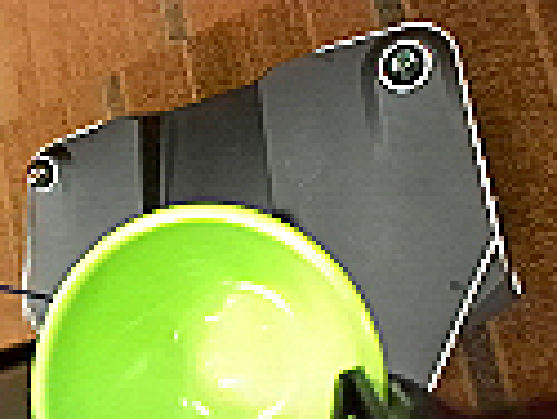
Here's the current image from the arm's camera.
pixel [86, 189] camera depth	59.9 cm
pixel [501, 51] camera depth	63.1 cm
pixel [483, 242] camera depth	37.2 cm
